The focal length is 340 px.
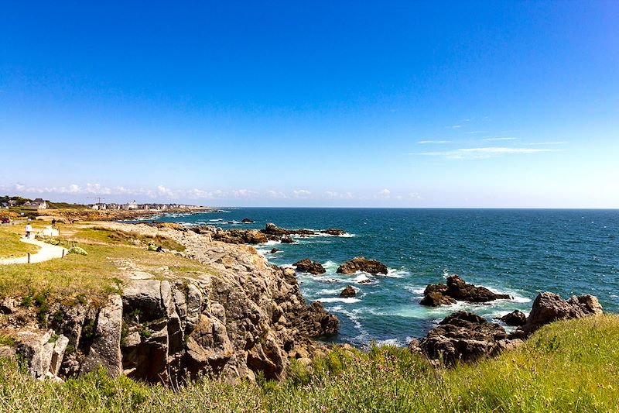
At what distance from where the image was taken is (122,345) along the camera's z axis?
14.8 metres

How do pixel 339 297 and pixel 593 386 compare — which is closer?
pixel 593 386

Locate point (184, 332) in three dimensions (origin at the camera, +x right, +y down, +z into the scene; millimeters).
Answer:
(-6278, 6336, 16969)

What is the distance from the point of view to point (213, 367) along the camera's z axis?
1702cm

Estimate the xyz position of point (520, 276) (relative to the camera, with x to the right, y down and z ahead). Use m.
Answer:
(35.19, 11.62, 56.38)

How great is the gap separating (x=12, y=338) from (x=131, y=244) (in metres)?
27.6

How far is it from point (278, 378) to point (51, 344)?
12.6 m

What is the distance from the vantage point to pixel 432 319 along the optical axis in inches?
1467

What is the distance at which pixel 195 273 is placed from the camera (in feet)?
70.5

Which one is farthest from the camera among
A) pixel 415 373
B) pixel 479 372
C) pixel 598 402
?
pixel 415 373

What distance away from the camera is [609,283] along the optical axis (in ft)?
167

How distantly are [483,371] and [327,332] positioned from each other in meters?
28.0

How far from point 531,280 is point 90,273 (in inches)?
2323

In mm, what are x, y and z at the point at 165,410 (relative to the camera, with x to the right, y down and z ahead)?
(-2732, 3853, 6395)

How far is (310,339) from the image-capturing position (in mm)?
32500

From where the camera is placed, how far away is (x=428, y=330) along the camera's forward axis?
1339 inches

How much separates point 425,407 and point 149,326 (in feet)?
45.7

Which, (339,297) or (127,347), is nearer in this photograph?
(127,347)

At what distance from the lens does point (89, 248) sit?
1130 inches

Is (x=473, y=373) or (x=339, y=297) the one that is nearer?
(x=473, y=373)

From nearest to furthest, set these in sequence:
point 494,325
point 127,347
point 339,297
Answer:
point 127,347 → point 494,325 → point 339,297

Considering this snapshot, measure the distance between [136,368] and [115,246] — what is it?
21.3 meters

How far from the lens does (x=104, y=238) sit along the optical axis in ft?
128
